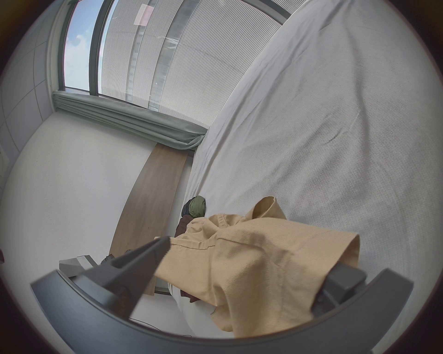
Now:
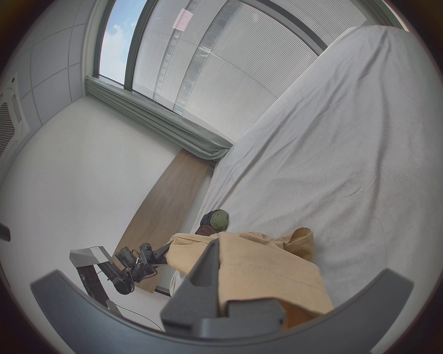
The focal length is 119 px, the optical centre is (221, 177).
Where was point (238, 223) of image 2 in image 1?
[213, 206]
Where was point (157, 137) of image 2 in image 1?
[130, 137]
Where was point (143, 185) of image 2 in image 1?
[123, 188]
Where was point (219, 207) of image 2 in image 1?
[197, 194]
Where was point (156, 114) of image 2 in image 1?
[125, 113]
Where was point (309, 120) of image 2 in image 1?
[272, 80]
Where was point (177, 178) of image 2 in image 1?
[156, 174]
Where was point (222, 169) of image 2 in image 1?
[199, 156]
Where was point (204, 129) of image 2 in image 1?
[176, 118]
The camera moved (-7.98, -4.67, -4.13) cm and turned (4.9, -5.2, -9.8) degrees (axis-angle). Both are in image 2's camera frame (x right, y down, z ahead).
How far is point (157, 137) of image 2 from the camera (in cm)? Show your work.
In image 1: (130, 137)
Lens distortion: too large to triangulate
Depth by eye ≈ 135.7 cm
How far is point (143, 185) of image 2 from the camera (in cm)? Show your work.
In image 1: (123, 188)
Lens distortion: too large to triangulate
Depth by eye ≈ 101.2 cm
